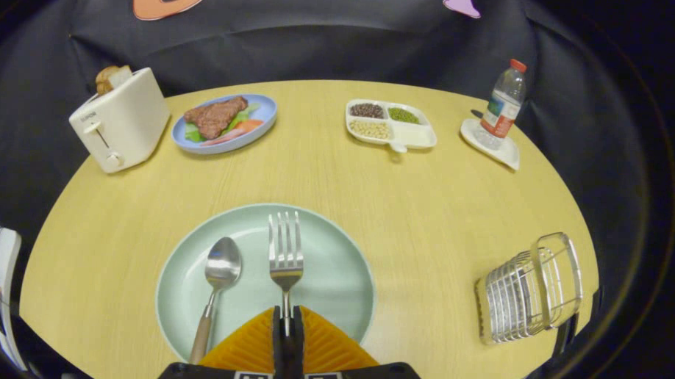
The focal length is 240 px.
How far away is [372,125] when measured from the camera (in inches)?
15.97

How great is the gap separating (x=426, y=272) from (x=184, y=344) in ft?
0.841

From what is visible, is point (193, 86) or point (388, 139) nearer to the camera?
point (388, 139)

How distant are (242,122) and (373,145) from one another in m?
0.242

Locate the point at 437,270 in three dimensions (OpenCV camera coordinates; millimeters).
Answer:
(115, 98, 231)

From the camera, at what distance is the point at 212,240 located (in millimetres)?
223

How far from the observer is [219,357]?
2.55 inches

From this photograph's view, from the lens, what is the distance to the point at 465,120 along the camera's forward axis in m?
0.468

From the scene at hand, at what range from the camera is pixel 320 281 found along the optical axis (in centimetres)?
21.1

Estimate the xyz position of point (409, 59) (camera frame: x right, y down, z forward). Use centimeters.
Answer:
(27.6, -52.6, 68.1)

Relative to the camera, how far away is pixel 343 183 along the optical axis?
31.6 cm

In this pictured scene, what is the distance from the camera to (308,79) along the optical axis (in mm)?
720

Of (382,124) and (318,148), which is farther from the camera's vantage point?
(382,124)

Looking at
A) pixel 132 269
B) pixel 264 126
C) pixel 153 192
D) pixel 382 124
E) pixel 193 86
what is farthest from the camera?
pixel 193 86

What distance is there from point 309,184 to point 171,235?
195mm

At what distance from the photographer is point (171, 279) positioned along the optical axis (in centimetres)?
17.6

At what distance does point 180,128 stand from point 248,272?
0.357 m

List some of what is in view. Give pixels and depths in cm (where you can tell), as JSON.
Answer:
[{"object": "spoon", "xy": [218, 272], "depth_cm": 20.0}, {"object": "fork", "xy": [285, 261]}, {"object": "wire cutlery holder", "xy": [528, 291]}, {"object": "plate", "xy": [333, 283], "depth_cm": 21.0}]
